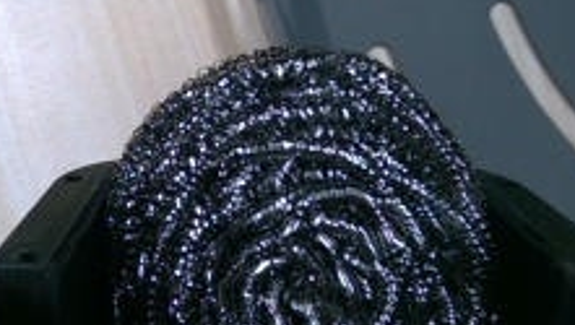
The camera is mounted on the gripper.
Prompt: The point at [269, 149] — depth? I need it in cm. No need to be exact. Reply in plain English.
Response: In this image, the depth of the point at [269, 149] is roughly 7 cm.

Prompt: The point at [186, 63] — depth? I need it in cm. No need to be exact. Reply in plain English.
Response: In this image, the depth of the point at [186, 63] is roughly 18 cm.

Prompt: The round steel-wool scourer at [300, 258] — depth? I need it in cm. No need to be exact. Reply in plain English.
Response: In this image, the depth of the round steel-wool scourer at [300, 258] is roughly 7 cm.

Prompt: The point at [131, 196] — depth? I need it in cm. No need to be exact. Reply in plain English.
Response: In this image, the depth of the point at [131, 196] is roughly 8 cm.

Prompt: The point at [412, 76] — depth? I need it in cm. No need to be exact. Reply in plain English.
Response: In this image, the depth of the point at [412, 76] is roughly 18 cm.

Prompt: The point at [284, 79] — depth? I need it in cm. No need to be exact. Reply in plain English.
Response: In this image, the depth of the point at [284, 79] is roughly 8 cm.

